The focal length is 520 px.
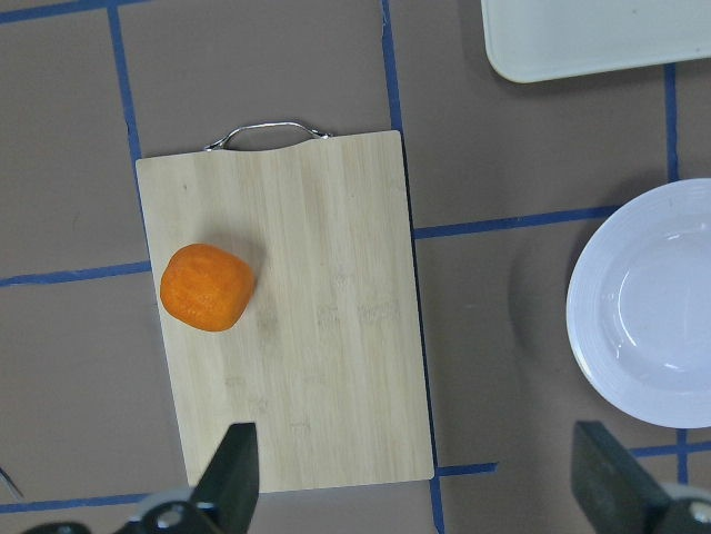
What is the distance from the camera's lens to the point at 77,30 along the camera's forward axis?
0.463m

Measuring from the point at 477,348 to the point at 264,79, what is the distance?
31.5 cm

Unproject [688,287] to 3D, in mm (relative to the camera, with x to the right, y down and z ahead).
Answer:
(299, 17, 466)

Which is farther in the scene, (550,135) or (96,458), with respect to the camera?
(96,458)

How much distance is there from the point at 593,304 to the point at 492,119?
0.607 feet

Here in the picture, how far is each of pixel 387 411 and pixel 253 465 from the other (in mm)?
360

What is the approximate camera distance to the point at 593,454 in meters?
0.133

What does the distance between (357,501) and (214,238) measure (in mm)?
295

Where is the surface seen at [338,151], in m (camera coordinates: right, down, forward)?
(-0.018, -0.104, 0.458)

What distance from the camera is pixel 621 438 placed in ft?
1.627

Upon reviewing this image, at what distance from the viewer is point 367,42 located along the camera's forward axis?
45.3 centimetres

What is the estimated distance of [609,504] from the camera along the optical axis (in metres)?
0.124

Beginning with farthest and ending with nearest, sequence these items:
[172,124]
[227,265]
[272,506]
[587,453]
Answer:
[272,506]
[172,124]
[227,265]
[587,453]

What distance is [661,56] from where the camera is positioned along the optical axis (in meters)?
0.441

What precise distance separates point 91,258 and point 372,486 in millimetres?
353

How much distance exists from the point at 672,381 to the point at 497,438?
0.547 feet

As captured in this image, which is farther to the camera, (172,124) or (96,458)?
(96,458)

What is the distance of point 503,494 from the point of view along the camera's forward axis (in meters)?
0.508

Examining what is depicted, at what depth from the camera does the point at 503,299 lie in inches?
18.90

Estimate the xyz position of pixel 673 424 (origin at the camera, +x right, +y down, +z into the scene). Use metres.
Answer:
(0.281, 0.138, 0.458)

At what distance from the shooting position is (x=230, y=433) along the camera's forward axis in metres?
0.141

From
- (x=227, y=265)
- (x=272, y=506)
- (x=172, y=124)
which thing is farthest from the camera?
(x=272, y=506)
